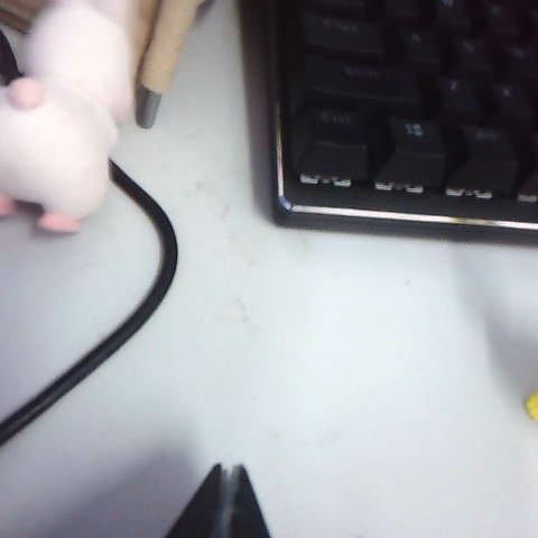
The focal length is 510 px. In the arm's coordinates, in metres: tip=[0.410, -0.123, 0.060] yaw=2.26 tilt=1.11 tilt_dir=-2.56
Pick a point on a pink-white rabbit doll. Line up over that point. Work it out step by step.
Pink-white rabbit doll: at (45, 124)
Where the gripper would land: (209, 501)
Gap right in the image ≈ -0.050 m
Gap up in the image ≈ 0.072 m
Image right, in the arm's axes = (cos(yaw), sin(yaw)) = (cos(2.26), sin(2.26)) = (-0.636, 0.772)
Image up, in the arm's axes = (-sin(yaw), cos(yaw)) = (-0.772, -0.636)
Move = gap right × image right + gap up × image up = -0.050 × (-0.636, 0.772) + 0.072 × (-0.772, -0.636) = (-0.024, -0.084) m
Target = tip + move = (0.410, -0.123) + (-0.024, -0.084) = (0.386, -0.207) m
Distance to move = √((-0.024)² + (-0.084)²) = 0.087 m
Lined up before moving (within 0.02 m)? 0.087 ≥ 0.02, so no
